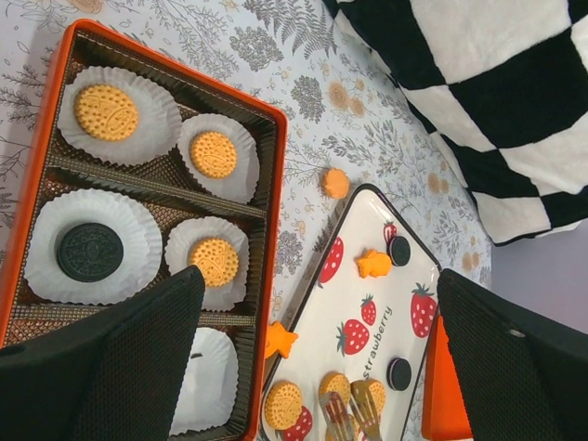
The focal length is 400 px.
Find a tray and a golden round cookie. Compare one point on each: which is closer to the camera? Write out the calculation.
Tray: pixel (60, 162), depth ~ 27.7 cm
Golden round cookie: pixel (107, 113), depth ~ 33.0 cm
Comparison: 27.7 < 33.0
Answer: tray
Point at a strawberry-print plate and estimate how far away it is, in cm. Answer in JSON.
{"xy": [364, 320], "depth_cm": 55.3}
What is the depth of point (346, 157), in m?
0.564
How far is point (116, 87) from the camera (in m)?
0.336
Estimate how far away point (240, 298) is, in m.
0.390
